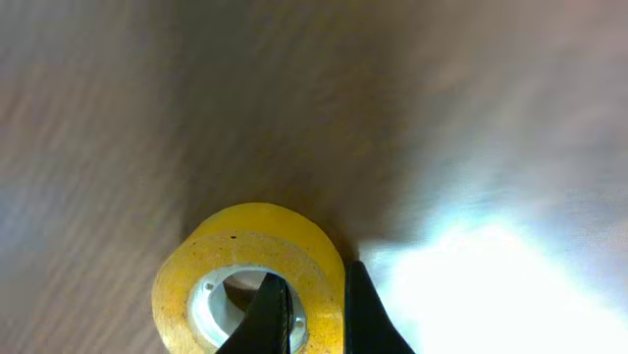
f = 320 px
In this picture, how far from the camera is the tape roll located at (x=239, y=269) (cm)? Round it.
Close to 9 cm.
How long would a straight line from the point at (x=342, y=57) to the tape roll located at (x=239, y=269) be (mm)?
62 mm or so.
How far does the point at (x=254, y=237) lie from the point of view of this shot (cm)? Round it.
8 cm from the camera.
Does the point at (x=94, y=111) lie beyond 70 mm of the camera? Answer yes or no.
yes
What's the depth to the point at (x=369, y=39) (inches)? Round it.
It's roughly 3 in from the lens.
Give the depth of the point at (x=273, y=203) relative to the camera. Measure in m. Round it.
About 0.09 m.
